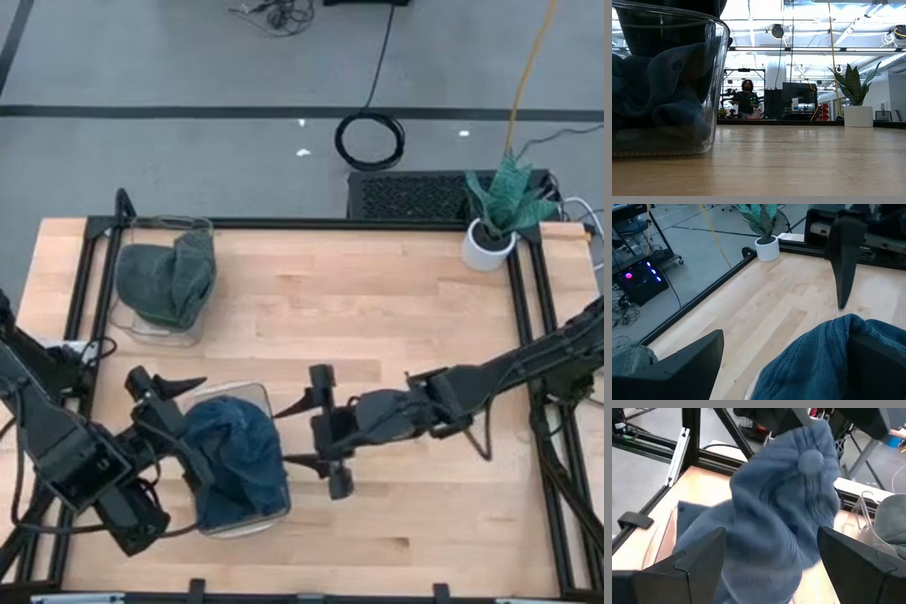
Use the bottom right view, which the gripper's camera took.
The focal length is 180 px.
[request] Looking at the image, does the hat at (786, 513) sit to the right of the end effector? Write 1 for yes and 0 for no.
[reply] 1
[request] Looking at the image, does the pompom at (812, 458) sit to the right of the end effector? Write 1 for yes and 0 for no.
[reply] 1
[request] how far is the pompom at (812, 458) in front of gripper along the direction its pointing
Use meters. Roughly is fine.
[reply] About 0.02 m along the axis.
